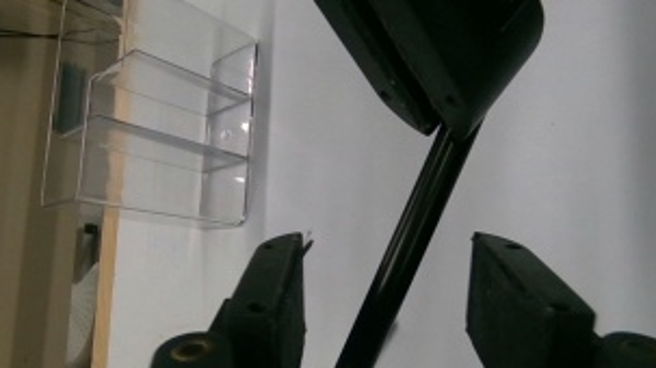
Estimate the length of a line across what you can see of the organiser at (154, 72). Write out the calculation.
True size ≈ 11.4 cm
Edge pixels: (55, 92), (253, 113)
Apparent size = √((253 − 55)² + (113 − 92)²) = 199 px
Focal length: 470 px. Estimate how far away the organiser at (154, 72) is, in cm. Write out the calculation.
Depth = focal length × true size ÷ apparent size = 470 × 11.4 ÷ 199 = 26.9 cm
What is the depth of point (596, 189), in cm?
16.3
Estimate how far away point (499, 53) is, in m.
0.079
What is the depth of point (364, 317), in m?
0.098
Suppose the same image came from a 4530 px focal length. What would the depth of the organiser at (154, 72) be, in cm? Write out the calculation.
Depth = focal length × true size ÷ apparent size = 4530 × 11.4 ÷ 199 = 259.5 cm
